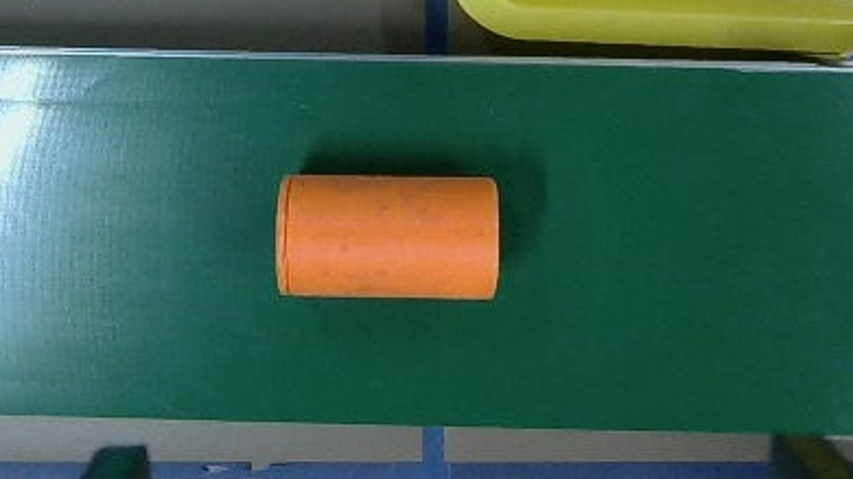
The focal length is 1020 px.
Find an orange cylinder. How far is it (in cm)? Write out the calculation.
Location: (357, 237)
Endpoints: (276, 235), (497, 239)
Size in pixels = √((497 - 276)² + (239 - 235)²) = 221 px
Real size ≈ 8.0 cm
Depth = focal length · real size / size in pixels = 1020 · 8.0 / 221 = 36.9 cm
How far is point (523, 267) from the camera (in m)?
0.403
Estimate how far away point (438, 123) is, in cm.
39.7
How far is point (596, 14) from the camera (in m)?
0.430
